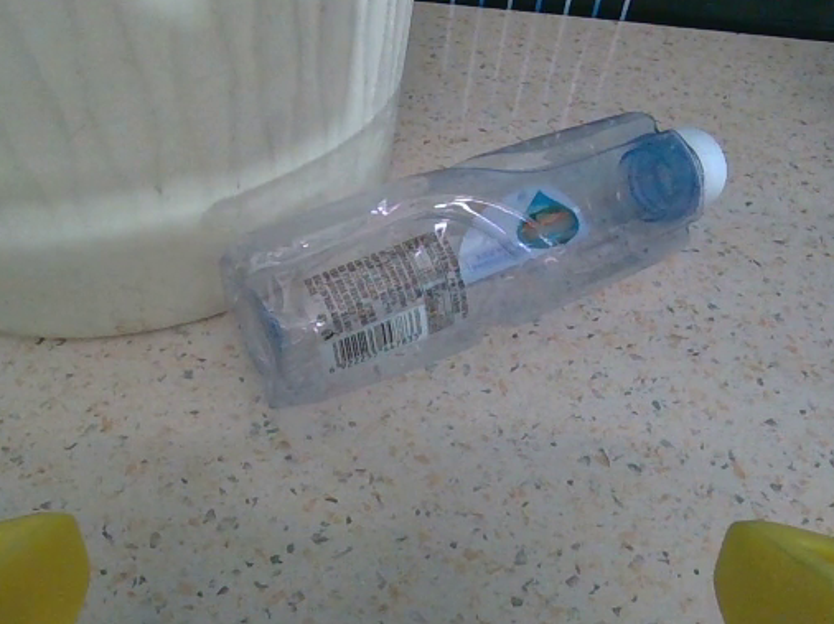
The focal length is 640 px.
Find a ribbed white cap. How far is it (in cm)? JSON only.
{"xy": [704, 145], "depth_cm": 22.9}
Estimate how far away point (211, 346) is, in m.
0.211
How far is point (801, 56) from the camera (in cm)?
38.1
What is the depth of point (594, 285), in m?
0.239
